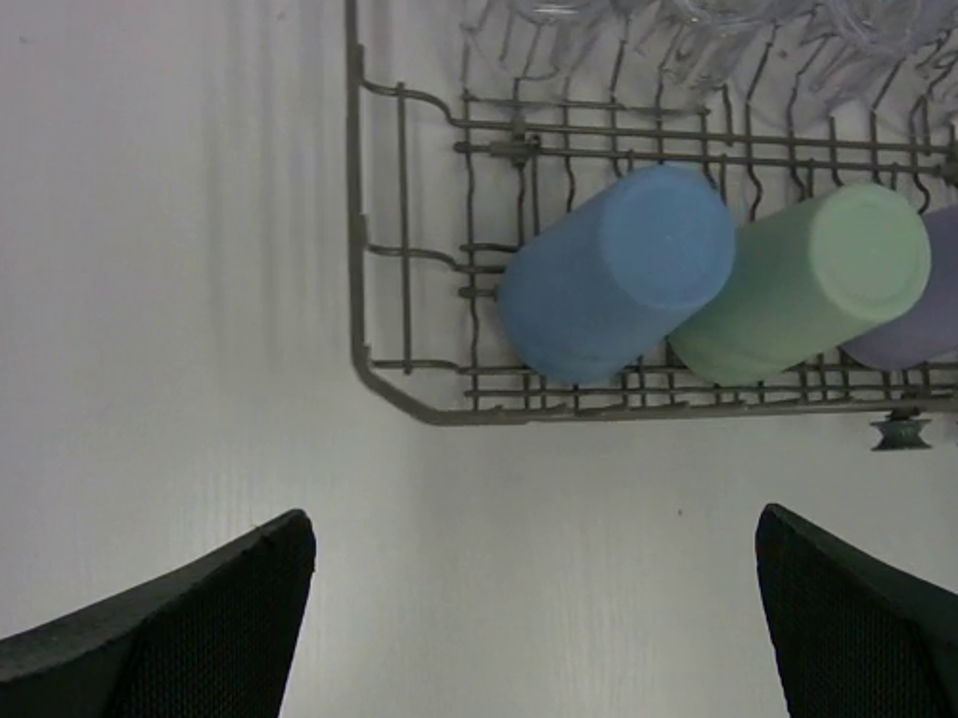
**If one sentence says the green cup located at (828, 269) is not left of centre and another says the green cup located at (828, 269) is not right of centre, which sentence is wrong, the first or the second?
A. the first
B. the second**
B.

**If a person described the green cup located at (828, 269) as being to the left of the blue cup located at (637, 259) here, did they get it right?
A. yes
B. no**
B.

**If this image were displayed normally, would the blue cup located at (637, 259) show up on the right or left half?
A. right
B. left**
A.

